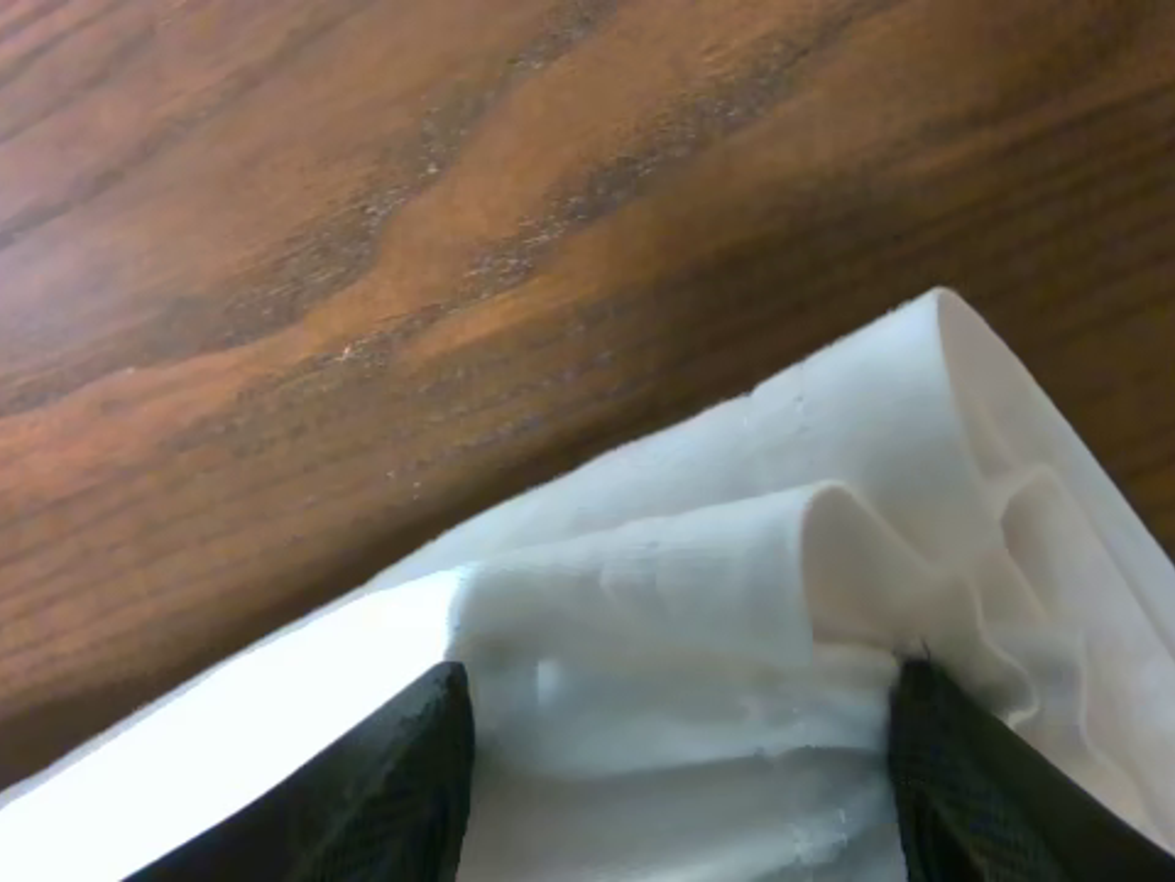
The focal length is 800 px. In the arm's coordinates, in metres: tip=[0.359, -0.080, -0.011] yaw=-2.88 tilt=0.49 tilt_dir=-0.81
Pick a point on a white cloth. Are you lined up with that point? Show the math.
White cloth: at (877, 515)
Going straight down, the gripper lands at: (686, 729)
Error right in the picture ≈ 0.022 m
Error up in the picture ≈ 0.026 m
Picture right, in the arm's axes = (cos(yaw), sin(yaw)) = (cos(-2.88), sin(-2.88)) = (-0.966, -0.259)
Picture up, in the arm's axes = (-sin(yaw), cos(yaw)) = (0.259, -0.966)
Move = error right × picture right + error up × picture up = 0.022 × (-0.966, -0.259) + 0.026 × (0.259, -0.966) = (-0.015, -0.031) m
New position = tip + move = (0.359, -0.080) + (-0.015, -0.031) = (0.344, -0.111) m
Distance to move = √((-0.015)² + (-0.031)²) = 0.034 m
Lined up (within 0.02 m)? 0.034 ≥ 0.02, so no
